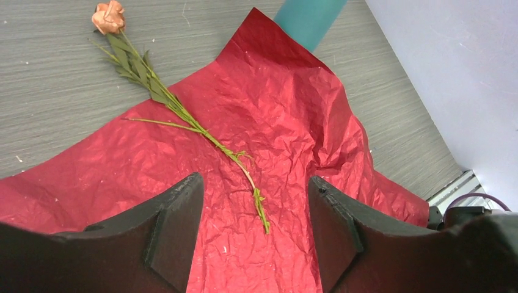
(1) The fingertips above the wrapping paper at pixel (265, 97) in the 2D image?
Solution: No
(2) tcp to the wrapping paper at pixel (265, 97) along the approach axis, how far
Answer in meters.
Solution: About 0.301 m
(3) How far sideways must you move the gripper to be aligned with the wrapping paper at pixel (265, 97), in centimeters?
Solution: 1.5 cm to the right
